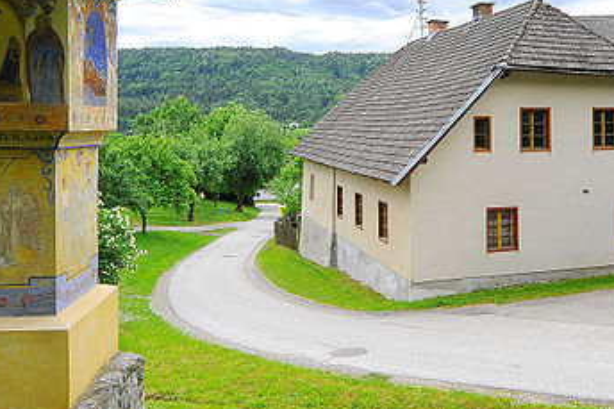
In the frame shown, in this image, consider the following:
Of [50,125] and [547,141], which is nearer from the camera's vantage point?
[50,125]

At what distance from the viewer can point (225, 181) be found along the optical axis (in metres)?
54.9

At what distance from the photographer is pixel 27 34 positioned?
534cm

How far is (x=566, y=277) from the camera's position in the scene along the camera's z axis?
17.5m

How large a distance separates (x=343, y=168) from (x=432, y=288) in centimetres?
547

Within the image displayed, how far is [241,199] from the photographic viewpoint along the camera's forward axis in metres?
58.1

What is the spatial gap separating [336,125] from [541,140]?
32.3ft

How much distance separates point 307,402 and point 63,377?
167 inches

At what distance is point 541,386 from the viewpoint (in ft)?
32.3

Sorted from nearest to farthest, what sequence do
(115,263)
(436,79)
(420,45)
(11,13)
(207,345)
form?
(11,13) → (207,345) → (115,263) → (436,79) → (420,45)

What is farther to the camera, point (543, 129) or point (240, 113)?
point (240, 113)

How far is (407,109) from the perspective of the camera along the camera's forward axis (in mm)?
19420

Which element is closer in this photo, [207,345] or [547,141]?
[207,345]

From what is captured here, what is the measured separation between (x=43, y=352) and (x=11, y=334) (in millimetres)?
272

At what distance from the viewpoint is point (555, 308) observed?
1528 cm

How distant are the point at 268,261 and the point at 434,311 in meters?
11.7

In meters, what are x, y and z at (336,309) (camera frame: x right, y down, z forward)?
(0.81, 2.55, 17.45)

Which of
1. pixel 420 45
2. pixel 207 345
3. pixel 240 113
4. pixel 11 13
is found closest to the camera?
pixel 11 13

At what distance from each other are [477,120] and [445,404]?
942 cm

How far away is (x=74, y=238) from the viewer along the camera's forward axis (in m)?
6.02

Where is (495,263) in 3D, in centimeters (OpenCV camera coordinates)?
(480, 145, 1707)

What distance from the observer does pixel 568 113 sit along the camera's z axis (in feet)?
56.3

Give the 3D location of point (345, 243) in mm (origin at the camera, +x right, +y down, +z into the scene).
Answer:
(1307, 1178, 22091)
